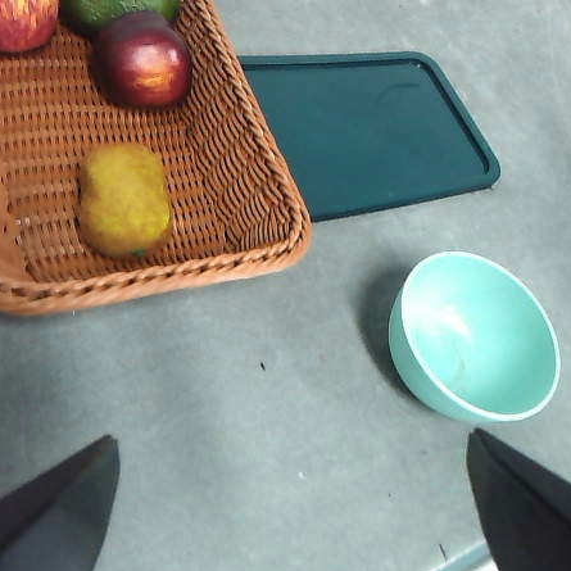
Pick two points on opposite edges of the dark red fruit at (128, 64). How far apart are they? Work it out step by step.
Physical size ≈ 6.5 cm
Edge pixels: (96, 73), (187, 50)
Size in the image = √((187 − 96)² + (73 − 50)²) = 94 px
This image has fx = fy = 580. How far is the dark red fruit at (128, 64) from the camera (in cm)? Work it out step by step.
Depth = focal length × physical size ÷ size in the image = 580 × 6.5 ÷ 94 = 40.1 cm
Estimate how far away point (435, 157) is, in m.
0.533
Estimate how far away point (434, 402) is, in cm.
38.0
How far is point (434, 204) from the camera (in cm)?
50.8
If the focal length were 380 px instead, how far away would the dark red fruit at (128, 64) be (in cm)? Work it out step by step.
Depth = focal length × physical size ÷ size in the image = 380 × 6.5 ÷ 94 = 26.3 cm
